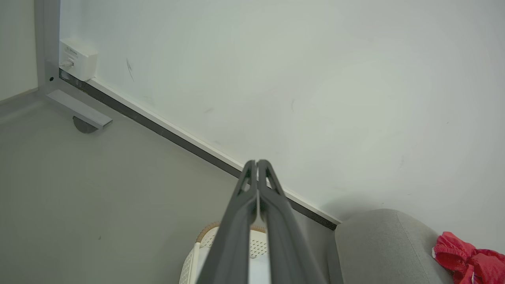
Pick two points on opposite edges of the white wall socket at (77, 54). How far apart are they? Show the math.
Actual span: about 10.3 cm
Opposite edges: (76, 77), (79, 40)
Apparent span = sqrt((79 - 76)^2 + (77 - 40)^2) = 37 px
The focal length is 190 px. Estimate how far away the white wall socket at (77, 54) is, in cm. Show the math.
Distance = focal length * actual span / apparent span = 190 * 10.3 / 37 = 52.9 cm
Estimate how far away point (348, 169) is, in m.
0.657
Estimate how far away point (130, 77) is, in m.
0.560
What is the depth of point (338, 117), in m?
0.550
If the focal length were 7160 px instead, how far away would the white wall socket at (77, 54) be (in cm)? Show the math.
Distance = focal length * actual span / apparent span = 7160 * 10.3 / 37 = 1993.2 cm
